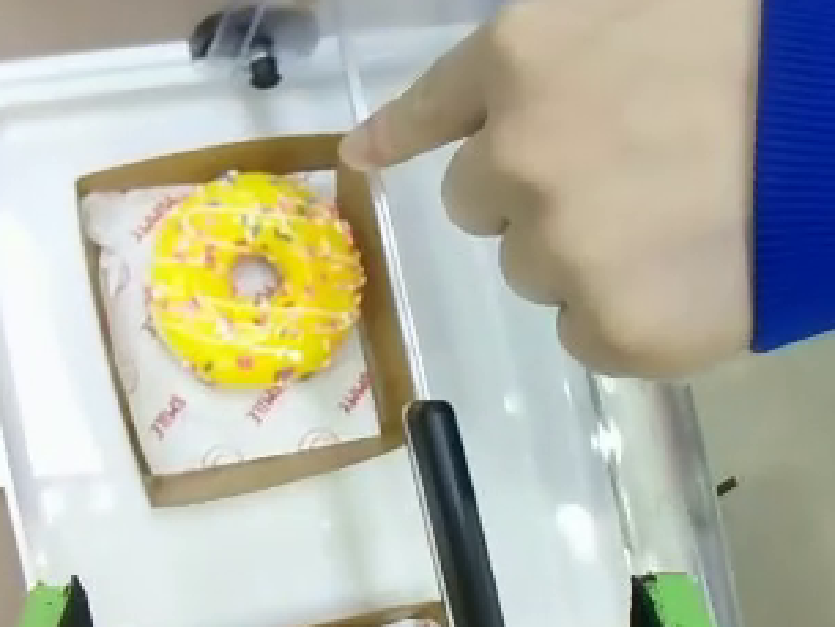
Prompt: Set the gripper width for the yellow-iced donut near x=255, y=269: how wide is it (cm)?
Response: To grasp the yellow-iced donut near x=255, y=269, the gripper must open about 8.9 centimeters.

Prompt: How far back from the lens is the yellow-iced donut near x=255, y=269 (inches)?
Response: From where the picture was taken, the yellow-iced donut near x=255, y=269 is about 17.1 inches away.

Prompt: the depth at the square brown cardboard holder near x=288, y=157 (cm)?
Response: Along the camera's viewing axis, the square brown cardboard holder near x=288, y=157 is 44.4 centimeters out.

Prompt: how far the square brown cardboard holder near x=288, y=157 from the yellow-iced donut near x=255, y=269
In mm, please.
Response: The straight-line distance between the square brown cardboard holder near x=288, y=157 and the yellow-iced donut near x=255, y=269 is 53 millimeters.

